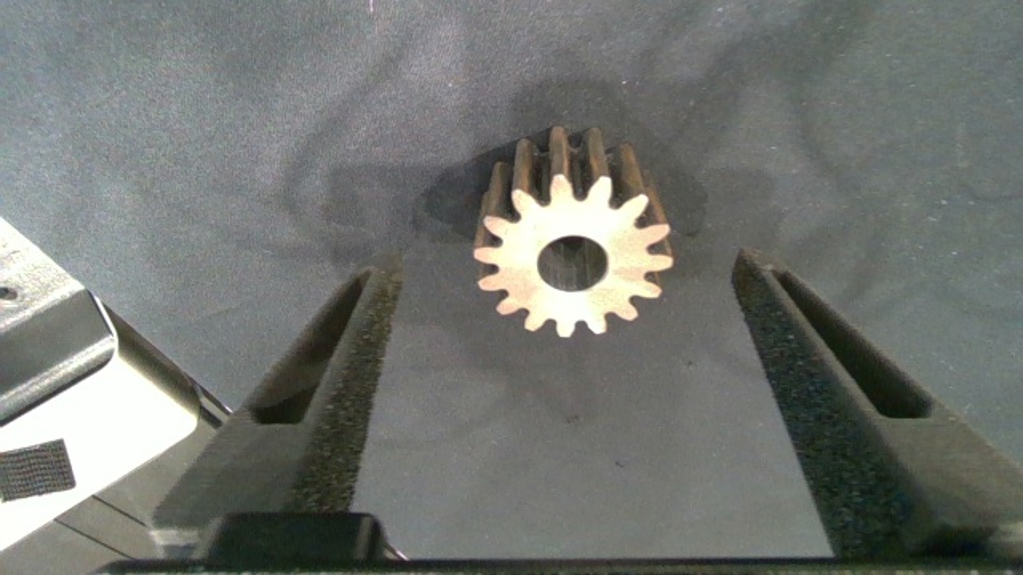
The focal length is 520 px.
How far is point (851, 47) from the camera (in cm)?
10.6
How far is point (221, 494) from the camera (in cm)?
6.7
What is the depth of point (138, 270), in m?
0.148
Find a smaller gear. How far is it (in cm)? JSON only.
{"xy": [569, 256], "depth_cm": 12.3}
